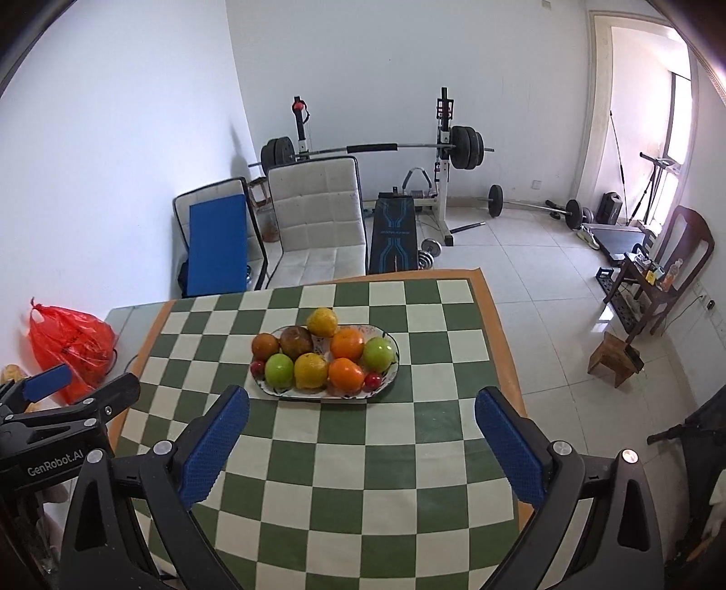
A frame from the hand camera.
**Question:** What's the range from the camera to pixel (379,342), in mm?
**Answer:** 484 millimetres.

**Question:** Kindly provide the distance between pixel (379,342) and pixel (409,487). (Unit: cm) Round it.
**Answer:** 25 centimetres.

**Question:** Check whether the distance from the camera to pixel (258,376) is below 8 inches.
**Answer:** No.

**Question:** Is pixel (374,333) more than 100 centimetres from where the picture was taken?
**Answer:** No.

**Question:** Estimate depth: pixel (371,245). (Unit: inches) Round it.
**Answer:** 69 inches.

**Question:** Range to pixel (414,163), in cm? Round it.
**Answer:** 204 centimetres.

